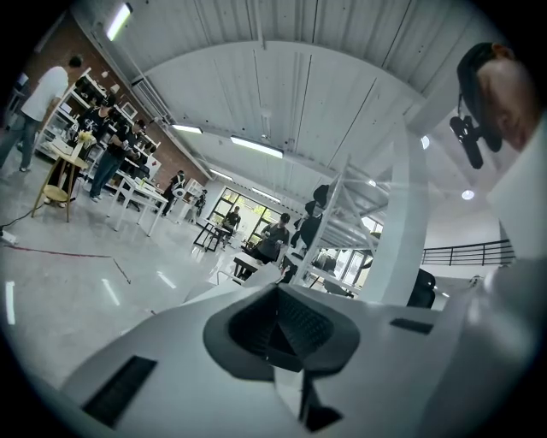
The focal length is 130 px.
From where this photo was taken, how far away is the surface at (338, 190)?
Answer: about 0.88 m
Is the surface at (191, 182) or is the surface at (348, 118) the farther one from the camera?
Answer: the surface at (191, 182)
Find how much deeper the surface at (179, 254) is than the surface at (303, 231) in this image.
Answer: about 1.21 m
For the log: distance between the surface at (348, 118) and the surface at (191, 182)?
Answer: about 5.05 m
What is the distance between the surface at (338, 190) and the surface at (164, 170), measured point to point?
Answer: about 5.42 m
